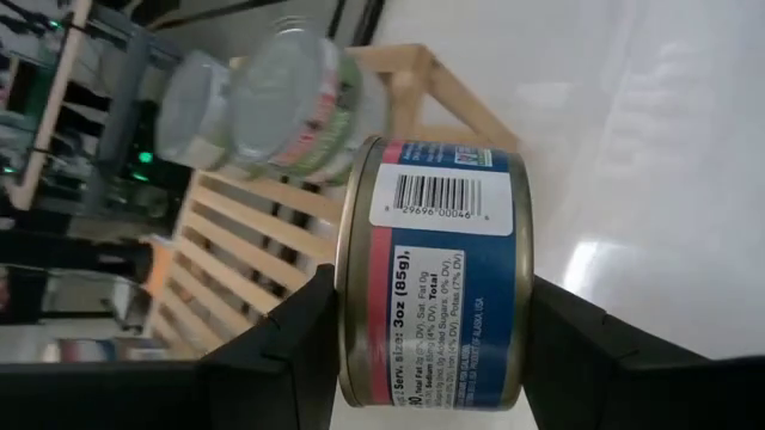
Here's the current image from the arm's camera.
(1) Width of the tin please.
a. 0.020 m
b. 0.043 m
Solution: b
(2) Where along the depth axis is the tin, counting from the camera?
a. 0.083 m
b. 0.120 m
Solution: a
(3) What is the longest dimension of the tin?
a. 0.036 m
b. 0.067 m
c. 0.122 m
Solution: b
